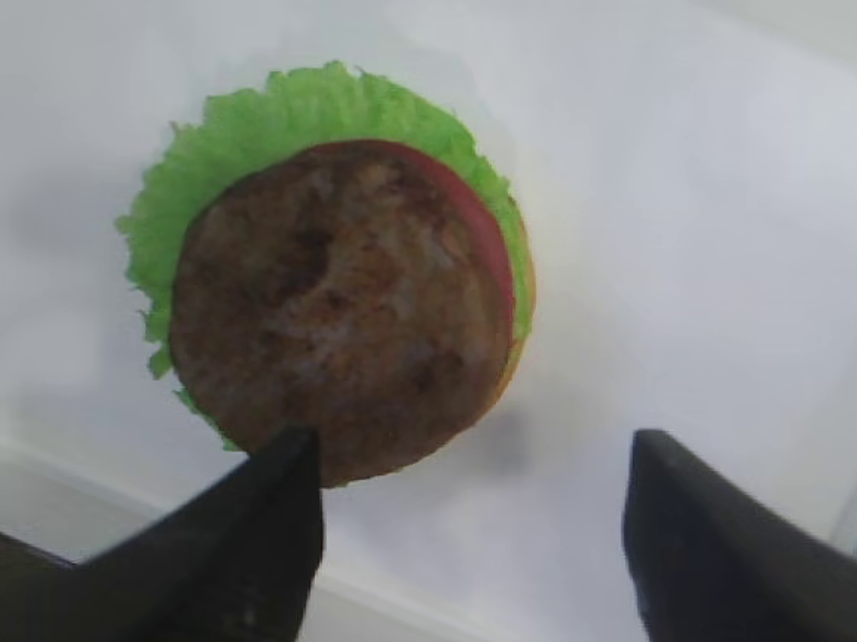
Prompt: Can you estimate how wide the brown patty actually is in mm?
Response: 90mm.

